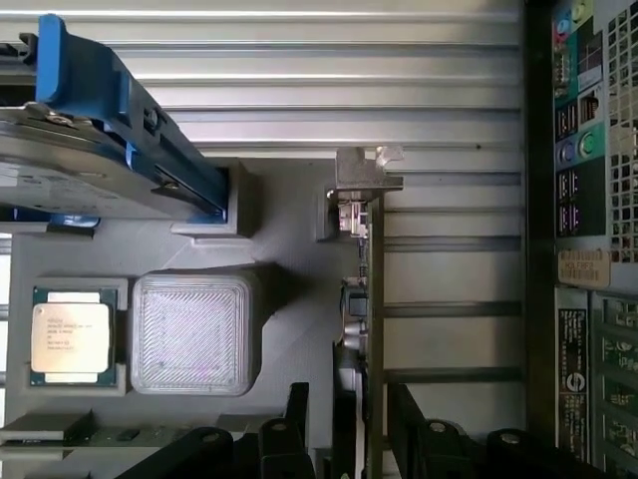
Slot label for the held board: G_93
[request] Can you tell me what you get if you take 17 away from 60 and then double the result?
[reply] You get 86, because 60 minus 17 is 43 and twice 43 is 86.
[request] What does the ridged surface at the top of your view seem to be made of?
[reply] It seems to be made of silvery metal, probably aluminium.
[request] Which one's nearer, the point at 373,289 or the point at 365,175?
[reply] The point at 365,175 is the nearer one.
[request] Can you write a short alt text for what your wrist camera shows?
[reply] A robot gripper holds a circuit board upright above a workspace with computer parts and a ridged metallic surface.
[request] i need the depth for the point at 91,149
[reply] Maybe 9.7 centimetres.
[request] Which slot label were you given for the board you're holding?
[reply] G_93
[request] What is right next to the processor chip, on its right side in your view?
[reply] A clear plastic case
